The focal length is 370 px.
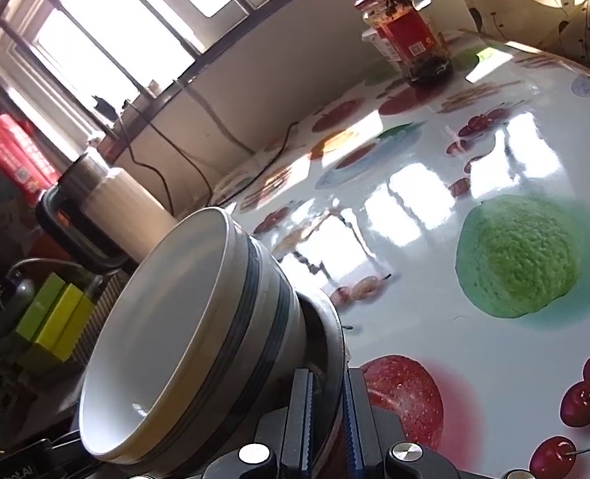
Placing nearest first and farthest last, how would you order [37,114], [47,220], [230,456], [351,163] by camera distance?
[230,456] < [351,163] < [47,220] < [37,114]

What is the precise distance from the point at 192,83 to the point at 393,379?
27.28 inches

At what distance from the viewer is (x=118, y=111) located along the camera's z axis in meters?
0.749

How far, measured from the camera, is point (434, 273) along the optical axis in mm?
201

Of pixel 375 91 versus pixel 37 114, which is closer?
pixel 375 91

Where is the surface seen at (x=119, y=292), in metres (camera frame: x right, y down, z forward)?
(-0.362, 0.099, 0.697)

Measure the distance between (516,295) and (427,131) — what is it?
21.9 centimetres

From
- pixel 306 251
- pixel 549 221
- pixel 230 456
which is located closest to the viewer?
pixel 230 456

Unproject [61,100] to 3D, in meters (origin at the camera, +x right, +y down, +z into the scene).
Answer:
(-0.628, -0.391, 0.809)

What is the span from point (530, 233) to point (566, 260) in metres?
0.030

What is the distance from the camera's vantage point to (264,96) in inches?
27.11

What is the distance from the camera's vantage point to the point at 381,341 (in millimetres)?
193

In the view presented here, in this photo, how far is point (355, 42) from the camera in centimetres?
60.4

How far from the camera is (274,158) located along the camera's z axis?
589 millimetres

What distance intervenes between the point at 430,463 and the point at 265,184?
0.483 metres

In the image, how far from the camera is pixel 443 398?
5.67 inches

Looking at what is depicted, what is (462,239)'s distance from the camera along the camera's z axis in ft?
0.671

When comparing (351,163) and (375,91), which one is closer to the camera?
(351,163)

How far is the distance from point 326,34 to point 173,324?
0.615m

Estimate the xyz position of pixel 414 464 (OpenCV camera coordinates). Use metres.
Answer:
(0.025, 0.047, 0.064)

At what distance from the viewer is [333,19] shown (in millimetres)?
587

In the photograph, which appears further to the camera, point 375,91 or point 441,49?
point 375,91

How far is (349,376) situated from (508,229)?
0.452ft
